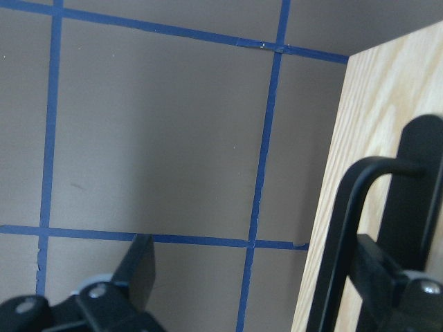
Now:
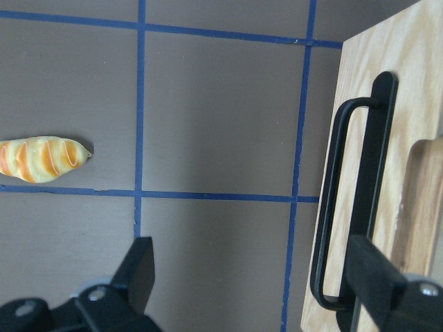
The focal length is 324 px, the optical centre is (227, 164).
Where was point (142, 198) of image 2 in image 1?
[50, 238]
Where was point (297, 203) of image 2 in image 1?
[255, 249]
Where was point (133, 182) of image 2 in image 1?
[38, 217]
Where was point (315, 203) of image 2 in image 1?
[280, 250]
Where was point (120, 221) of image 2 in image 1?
[18, 267]
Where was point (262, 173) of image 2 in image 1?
[212, 211]
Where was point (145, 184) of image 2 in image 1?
[55, 219]
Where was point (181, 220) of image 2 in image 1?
[103, 268]
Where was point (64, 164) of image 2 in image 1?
out of view
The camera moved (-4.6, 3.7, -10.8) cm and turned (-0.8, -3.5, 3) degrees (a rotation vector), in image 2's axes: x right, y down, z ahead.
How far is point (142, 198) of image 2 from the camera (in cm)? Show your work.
Match in image 1: (50, 238)
Lens distortion: small
Without the rotation = (50, 238) rotated by (0.8, 3.5, -3) degrees = (79, 239)
Parallax in x = 79 - 142 = -63 px
Pixels from centre = 79 - 227 = -148 px
Depth = (focal length · move right - pixels from centre · move ahead) / parallax = (324 · (-4.6) - (-148) · (-10.8)) / (-63) = (-1490.4 - 1598.4) / (-63) = -3088.8 / (-63) = 49.0 cm
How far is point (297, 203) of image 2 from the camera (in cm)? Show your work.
Match in image 1: (255, 249)
Lens distortion: small
Without the rotation = (255, 249) rotated by (0.8, 3.5, -3) degrees = (279, 243)
Parallax in y = 243 - 203 = 40 px
Pixels from centre = 243 - 164 = 79 px
Depth = (focal length · move down - pixels from centre · move ahead) / parallax = (324 · 3.7 - 79 · (-10.8)) / 40 = (1198.8 - (-853.2)) / 40 = 2052 / 40 = 51.3 cm
